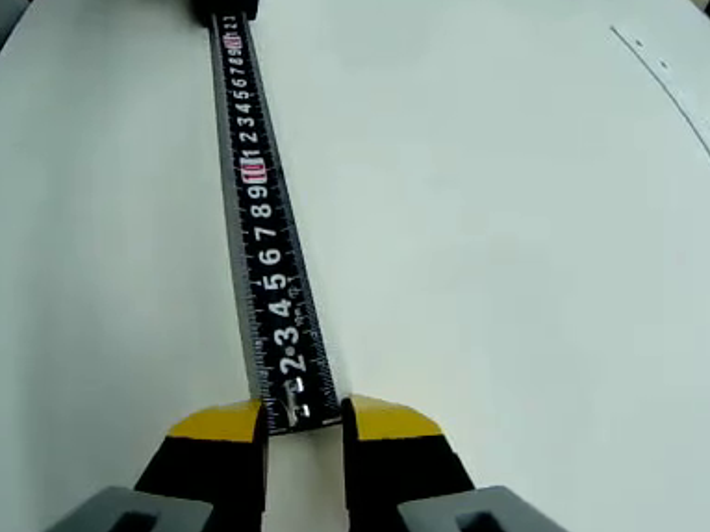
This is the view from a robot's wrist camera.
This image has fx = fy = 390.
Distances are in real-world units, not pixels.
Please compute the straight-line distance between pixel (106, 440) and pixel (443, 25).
31 centimetres.
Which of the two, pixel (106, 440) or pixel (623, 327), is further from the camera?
Pixel (623, 327).
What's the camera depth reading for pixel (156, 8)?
22 centimetres.
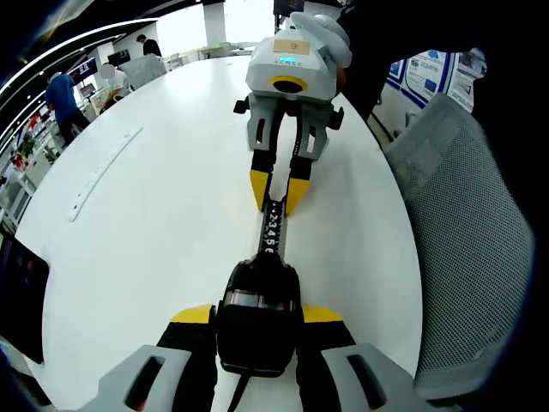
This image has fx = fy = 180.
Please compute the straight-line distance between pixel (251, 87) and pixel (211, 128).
23 centimetres.
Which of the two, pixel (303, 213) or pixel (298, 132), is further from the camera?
Pixel (303, 213).
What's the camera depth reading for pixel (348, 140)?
32 centimetres.
